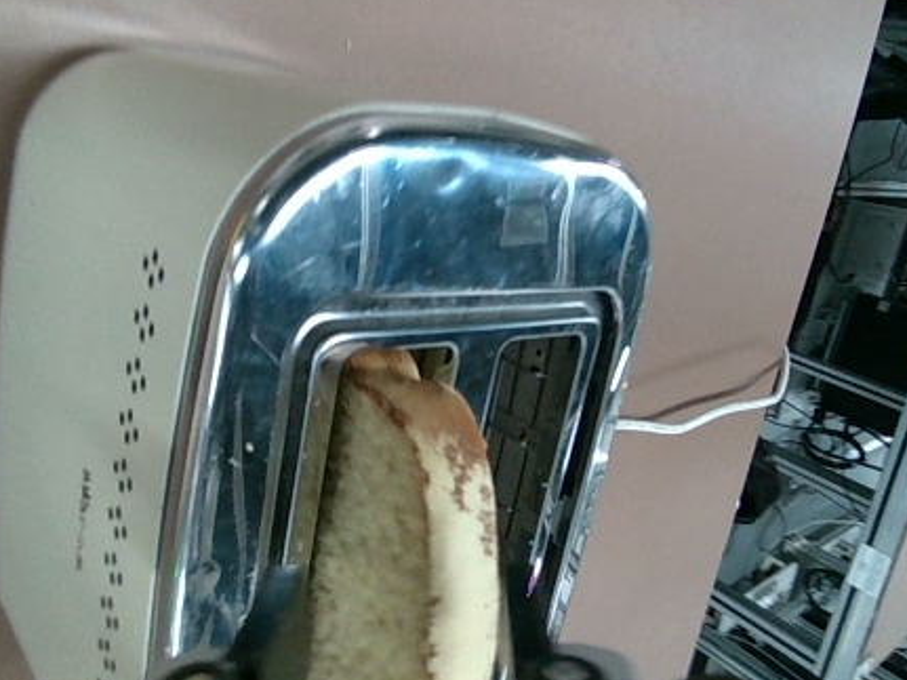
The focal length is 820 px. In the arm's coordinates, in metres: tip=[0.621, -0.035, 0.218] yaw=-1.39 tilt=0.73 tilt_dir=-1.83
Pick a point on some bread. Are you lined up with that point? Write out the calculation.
Bread: pixel (392, 571)
Where the gripper would land if lowered straight down: (302, 511)
Offset right in the image ~ 0.008 m
Offset up in the image ~ -0.006 m
Image right, in the arm's axes = (cos(yaw), sin(yaw)) = (cos(-1.39), sin(-1.39)) = (0.180, -0.984)
Image up, in the arm's axes = (-sin(yaw), cos(yaw)) = (0.984, 0.180)
Move = offset right * image right + offset up * image up = 0.008 * (0.180, -0.984) + (-0.006) * (0.984, 0.180) = (-0.004, -0.009) m
Goal = tip + move = (0.621, -0.035) + (-0.004, -0.009) = (0.617, -0.044) m
Distance to move = sqrt((-0.004)**2 + (-0.009)**2) = 0.010 m
Lined up (within 0.02 m)? 0.010 < 0.02, so yes
